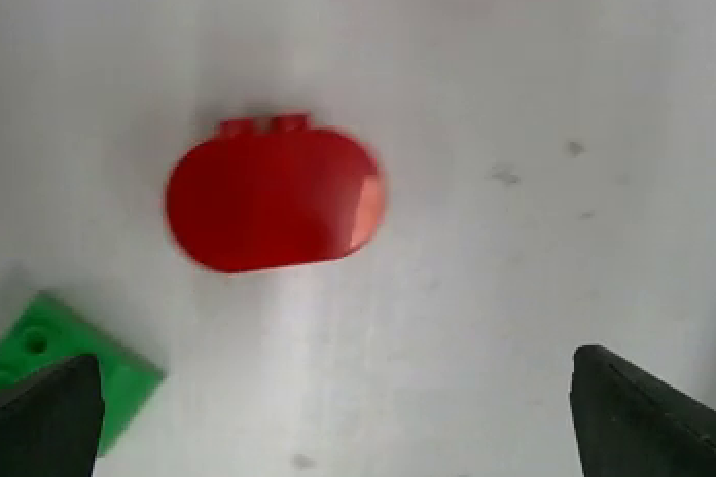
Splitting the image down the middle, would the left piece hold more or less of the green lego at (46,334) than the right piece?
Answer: More
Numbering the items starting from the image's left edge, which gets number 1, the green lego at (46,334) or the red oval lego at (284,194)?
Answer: The green lego
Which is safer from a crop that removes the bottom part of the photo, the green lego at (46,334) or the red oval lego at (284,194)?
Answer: The red oval lego
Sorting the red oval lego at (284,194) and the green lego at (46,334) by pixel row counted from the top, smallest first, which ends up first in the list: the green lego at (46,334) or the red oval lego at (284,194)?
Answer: The red oval lego
